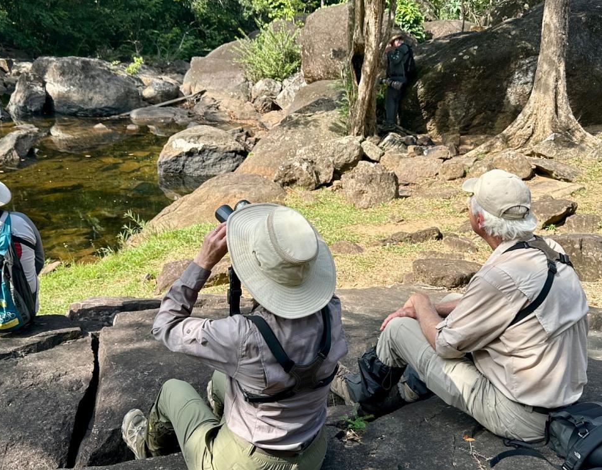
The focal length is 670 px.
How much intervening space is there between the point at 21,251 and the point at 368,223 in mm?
6123

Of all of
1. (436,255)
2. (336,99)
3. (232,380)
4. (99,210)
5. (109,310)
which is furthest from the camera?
(336,99)

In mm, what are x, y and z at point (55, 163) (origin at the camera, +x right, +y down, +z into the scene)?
(-6055, -1753, 16157)

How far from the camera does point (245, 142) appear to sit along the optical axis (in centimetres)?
1792

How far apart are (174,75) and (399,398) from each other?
29.5 metres

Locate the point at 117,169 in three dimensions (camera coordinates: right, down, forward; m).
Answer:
(-4.48, -1.60, 16.06)

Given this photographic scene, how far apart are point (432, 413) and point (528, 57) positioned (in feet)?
40.2

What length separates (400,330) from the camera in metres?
3.71

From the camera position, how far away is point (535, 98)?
41.1 ft

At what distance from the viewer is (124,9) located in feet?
117

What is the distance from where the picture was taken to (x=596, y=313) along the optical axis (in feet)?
18.8

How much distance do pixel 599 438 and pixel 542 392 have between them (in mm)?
316

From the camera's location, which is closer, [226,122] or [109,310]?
[109,310]

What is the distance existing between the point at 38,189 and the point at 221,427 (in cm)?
1254

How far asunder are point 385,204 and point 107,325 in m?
6.10

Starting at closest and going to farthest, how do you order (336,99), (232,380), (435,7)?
(232,380) < (336,99) < (435,7)

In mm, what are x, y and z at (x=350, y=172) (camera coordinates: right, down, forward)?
(870, -1102, 11799)

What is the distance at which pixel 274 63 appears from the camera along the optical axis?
2272 cm

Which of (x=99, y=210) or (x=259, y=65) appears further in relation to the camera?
(x=259, y=65)

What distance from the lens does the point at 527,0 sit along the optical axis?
18751 mm

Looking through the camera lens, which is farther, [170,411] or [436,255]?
[436,255]

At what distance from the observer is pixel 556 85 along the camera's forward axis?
1239 centimetres

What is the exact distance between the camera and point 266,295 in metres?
2.66
